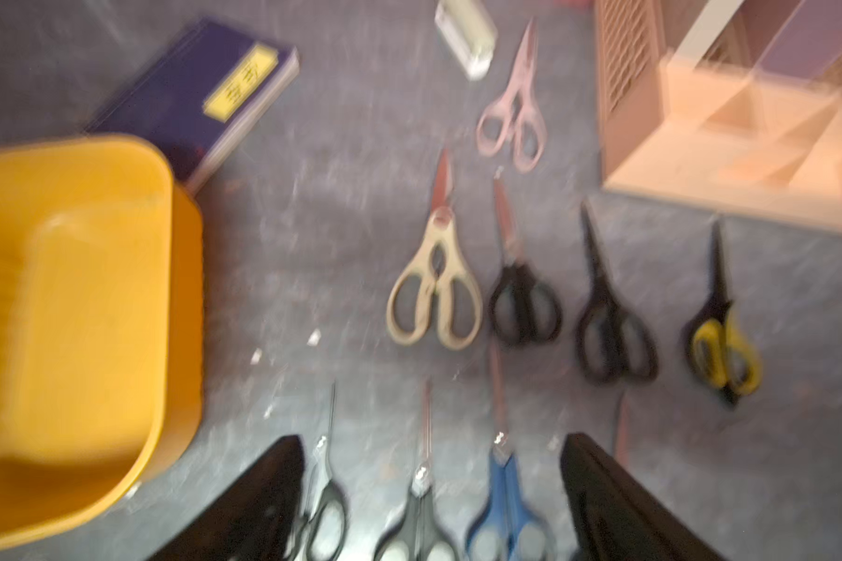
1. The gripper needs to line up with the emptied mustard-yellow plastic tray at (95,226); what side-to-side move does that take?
left: 311 millimeters
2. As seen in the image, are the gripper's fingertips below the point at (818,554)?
no
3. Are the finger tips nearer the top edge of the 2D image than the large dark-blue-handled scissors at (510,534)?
yes
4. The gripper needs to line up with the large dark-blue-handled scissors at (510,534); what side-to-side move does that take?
right: 62 millimeters
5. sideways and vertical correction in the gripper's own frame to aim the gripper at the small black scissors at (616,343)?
right: 172 millimeters; down: 94 millimeters
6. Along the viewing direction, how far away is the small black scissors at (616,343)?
approx. 292 millimeters
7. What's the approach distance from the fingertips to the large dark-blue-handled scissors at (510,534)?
approx. 73 millimeters
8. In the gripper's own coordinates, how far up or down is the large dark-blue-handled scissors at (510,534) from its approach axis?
down: 188 millimeters
